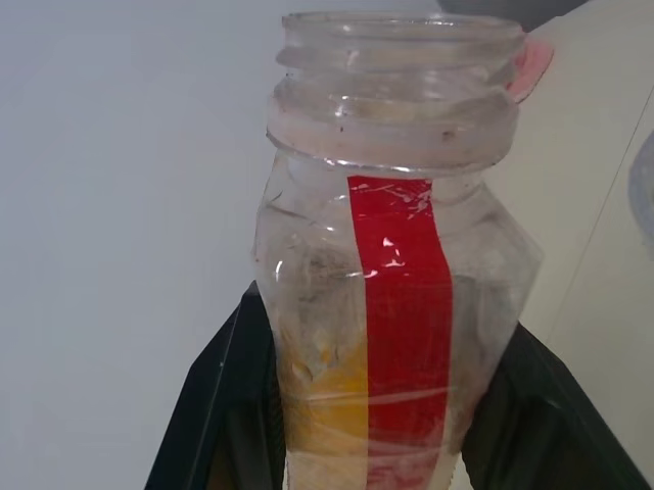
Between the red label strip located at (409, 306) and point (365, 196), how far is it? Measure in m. 0.020
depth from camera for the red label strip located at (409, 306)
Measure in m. 0.058
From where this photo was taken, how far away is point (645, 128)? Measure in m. 0.352
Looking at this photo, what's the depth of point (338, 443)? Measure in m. 0.067
